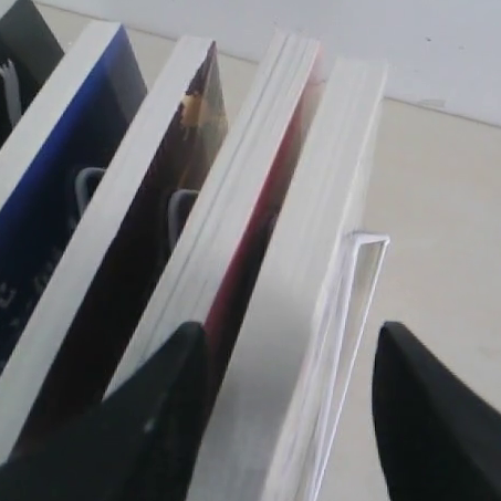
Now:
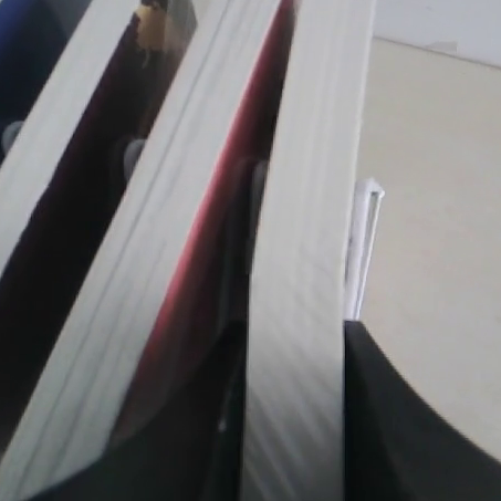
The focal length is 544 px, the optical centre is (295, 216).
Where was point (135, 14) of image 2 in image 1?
[181, 103]
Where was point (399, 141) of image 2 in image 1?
[394, 187]
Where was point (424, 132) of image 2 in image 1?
[415, 179]
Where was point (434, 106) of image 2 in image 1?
[425, 156]
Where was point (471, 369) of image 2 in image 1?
hidden
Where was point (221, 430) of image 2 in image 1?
on the gripper
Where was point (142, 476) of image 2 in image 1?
on the gripper
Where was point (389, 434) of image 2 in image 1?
on the gripper
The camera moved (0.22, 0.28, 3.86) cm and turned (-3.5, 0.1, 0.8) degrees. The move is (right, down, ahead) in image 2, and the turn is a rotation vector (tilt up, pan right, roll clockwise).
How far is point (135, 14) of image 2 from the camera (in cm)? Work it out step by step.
In image 1: (181, 103)
Lens distortion: small
Without the rotation = (181, 103) rotated by (3.5, -0.1, -0.8) degrees = (177, 69)
Parallax in y = 69 - 14 = 55 px
Pixels from centre = 69 - 216 = -147 px
Depth = (focal length * move down - pixels from centre * move ahead) / parallax = (544 * 0.28 - (-147) * 3.86) / 55 = (152.32 - (-567.42)) / 55 = 719.74 / 55 = 13.1 cm
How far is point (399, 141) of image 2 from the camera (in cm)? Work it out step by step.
In image 1: (394, 187)
Lens distortion: small
Without the rotation = (394, 187) rotated by (3.5, -0.1, -0.8) degrees = (393, 152)
Parallax in y = 152 - 141 = 11 px
Pixels from centre = 152 - 216 = -64 px
Depth = (focal length * move down - pixels from centre * move ahead) / parallax = (544 * 0.28 - (-64) * 3.86) / 11 = (152.32 - (-247.04)) / 11 = 399.36 / 11 = 36.3 cm
